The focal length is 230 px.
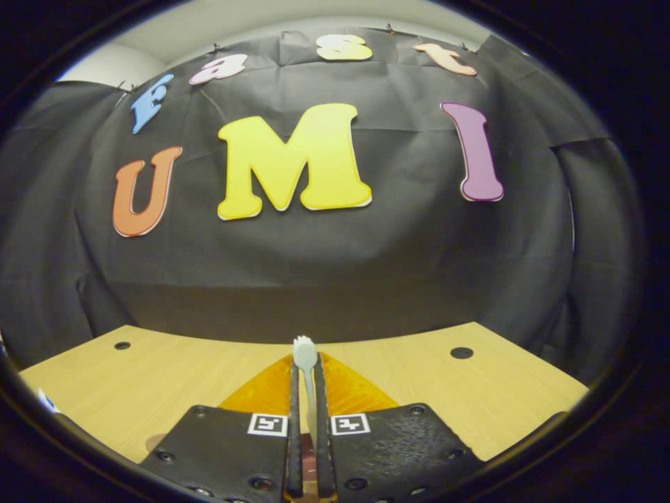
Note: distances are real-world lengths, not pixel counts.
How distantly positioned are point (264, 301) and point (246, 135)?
18.37 inches

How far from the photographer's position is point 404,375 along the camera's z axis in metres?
0.35

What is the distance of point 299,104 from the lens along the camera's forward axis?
461 millimetres

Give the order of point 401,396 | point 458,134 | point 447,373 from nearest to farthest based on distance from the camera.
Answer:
point 401,396 → point 447,373 → point 458,134

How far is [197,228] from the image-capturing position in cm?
45.2

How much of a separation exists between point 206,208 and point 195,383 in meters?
0.44

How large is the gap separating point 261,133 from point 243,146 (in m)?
0.06

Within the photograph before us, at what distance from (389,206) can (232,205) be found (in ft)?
1.16

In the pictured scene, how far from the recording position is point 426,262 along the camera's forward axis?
0.47 meters

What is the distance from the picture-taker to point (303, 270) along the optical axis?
1.552 feet

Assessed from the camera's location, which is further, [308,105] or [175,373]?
[308,105]

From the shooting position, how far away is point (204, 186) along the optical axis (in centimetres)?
45.6

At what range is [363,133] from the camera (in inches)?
17.86

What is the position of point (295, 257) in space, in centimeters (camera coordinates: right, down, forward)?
(-8.4, 1.4, 47.1)

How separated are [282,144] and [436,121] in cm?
39.3

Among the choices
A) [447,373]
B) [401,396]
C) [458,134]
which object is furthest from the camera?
[458,134]

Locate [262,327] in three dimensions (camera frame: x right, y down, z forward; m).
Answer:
(-0.171, 0.211, 0.491)

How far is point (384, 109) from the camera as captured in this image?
0.45 meters

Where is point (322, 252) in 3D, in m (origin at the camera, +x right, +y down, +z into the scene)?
(-0.027, 0.003, 0.470)

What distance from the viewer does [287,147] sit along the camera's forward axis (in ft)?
1.51

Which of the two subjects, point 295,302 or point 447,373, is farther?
point 295,302

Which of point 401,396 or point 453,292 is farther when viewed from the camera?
point 453,292

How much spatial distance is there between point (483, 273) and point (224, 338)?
0.69m
